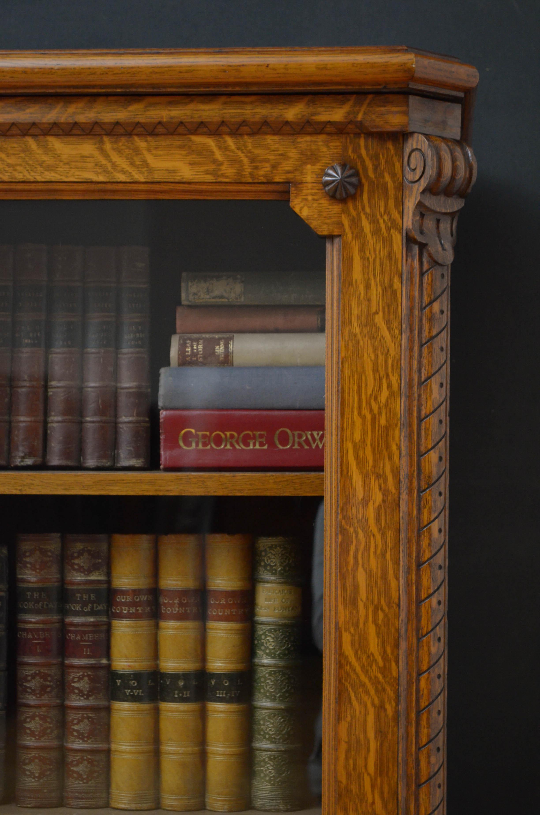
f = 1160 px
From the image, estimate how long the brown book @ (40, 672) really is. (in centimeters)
around 22.8cm
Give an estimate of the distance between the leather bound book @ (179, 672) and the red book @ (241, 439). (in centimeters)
I'd say 20.3cm.
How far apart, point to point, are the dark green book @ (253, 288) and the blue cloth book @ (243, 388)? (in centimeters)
Just about 8.2cm.
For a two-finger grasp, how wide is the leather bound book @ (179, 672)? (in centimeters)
Best guess: 3.5cm.
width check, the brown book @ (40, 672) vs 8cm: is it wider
No
